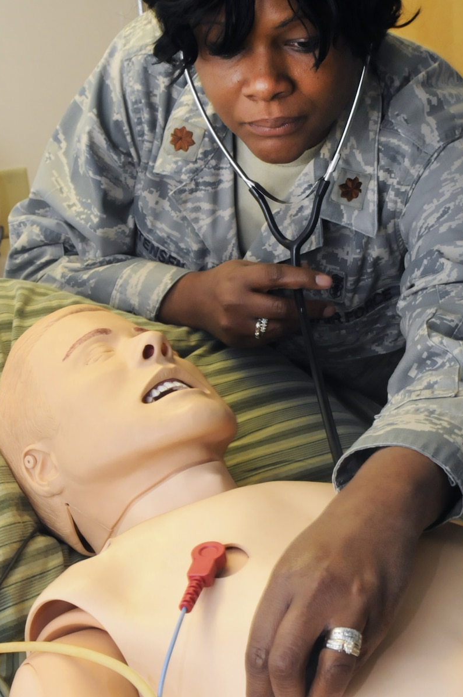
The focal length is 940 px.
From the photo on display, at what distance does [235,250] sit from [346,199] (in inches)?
8.6

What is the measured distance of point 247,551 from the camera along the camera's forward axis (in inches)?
33.5

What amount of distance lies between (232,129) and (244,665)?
700mm

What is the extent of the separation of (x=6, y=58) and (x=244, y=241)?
141 cm

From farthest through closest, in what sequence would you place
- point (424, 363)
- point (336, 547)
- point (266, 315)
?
point (266, 315), point (424, 363), point (336, 547)

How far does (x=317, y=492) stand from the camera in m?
0.94

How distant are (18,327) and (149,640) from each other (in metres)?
0.64

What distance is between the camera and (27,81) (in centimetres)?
259

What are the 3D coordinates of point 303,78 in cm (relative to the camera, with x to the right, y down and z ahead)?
(8, -31, 108)

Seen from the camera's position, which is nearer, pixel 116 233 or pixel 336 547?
pixel 336 547

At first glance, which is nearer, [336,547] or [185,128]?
[336,547]

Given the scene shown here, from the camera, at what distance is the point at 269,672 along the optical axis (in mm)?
666

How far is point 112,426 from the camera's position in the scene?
988 millimetres

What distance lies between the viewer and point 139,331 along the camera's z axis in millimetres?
1131

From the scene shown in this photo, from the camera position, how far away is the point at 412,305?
1118 mm

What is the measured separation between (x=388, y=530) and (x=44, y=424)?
468 millimetres

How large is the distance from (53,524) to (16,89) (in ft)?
5.77

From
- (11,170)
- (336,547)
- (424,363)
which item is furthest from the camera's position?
(11,170)

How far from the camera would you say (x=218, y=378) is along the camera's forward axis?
1360mm

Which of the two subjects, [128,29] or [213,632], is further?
[128,29]

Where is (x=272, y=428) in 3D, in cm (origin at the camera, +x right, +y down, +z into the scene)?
(6, 11, 132)

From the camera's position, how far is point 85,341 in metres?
1.08

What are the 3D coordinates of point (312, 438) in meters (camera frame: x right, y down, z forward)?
(0.11, 0.13, 1.33)
